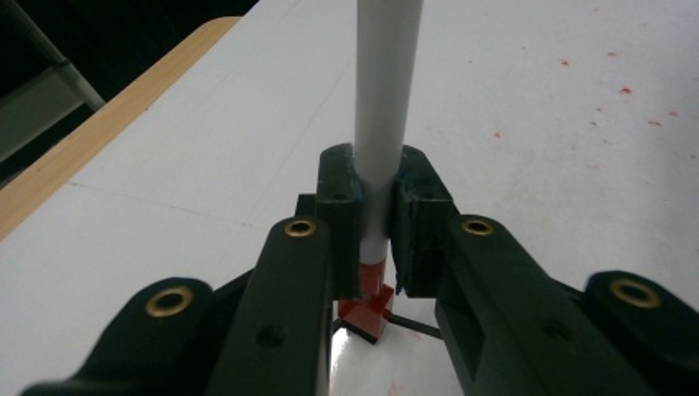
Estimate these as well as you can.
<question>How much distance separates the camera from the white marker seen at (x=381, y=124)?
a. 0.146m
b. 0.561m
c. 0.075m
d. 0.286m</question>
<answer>c</answer>
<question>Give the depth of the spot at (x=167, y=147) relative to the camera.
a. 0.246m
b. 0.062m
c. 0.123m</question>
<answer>a</answer>
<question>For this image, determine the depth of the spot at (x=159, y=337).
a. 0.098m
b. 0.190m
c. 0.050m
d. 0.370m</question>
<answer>c</answer>
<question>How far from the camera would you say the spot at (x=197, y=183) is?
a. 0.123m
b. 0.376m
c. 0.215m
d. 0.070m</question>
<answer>c</answer>
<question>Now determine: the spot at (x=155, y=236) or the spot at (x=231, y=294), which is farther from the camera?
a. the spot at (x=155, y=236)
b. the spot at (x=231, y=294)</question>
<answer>a</answer>
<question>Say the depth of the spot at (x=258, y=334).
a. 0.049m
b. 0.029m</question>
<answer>a</answer>
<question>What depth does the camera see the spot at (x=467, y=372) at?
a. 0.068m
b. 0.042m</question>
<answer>a</answer>
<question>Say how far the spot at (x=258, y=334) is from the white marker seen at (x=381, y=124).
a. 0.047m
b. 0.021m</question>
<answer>a</answer>
